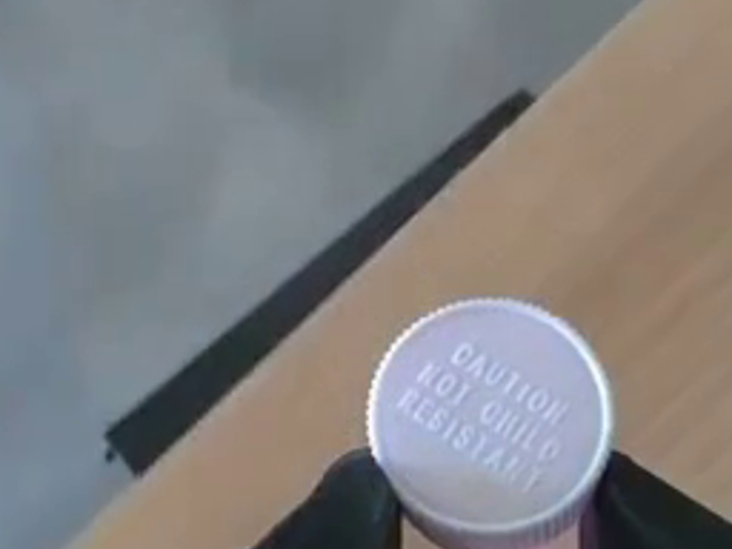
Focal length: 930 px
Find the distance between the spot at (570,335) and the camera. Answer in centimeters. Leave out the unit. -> 10.2
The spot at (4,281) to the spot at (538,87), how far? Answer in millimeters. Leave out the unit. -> 845
